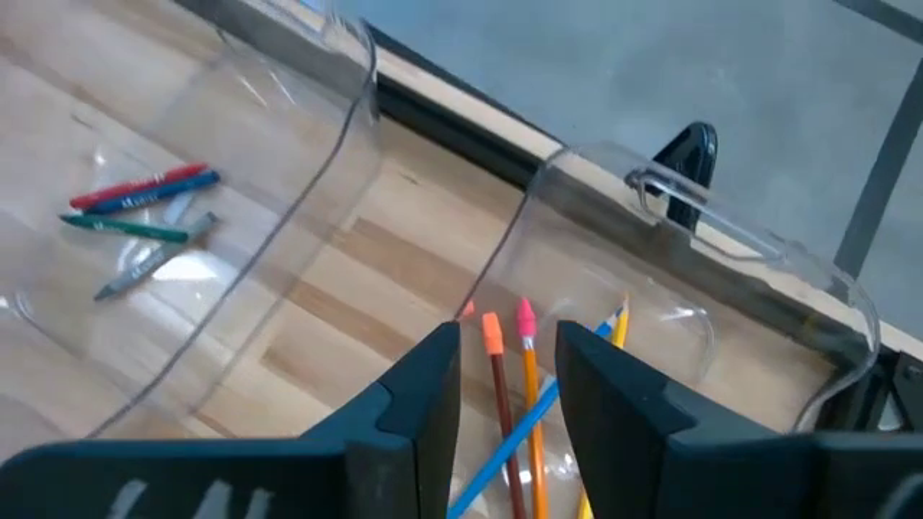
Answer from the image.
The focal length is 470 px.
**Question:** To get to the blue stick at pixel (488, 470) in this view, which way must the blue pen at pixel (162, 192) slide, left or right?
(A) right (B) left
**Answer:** A

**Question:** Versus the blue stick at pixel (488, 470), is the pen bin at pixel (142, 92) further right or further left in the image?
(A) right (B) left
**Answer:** B

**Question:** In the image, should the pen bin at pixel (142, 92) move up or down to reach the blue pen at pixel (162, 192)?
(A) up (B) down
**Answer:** B

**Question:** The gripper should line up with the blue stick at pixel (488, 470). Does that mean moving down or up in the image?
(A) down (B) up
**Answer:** A

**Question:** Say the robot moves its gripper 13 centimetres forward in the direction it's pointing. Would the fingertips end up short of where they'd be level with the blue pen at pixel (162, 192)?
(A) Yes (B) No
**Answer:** A

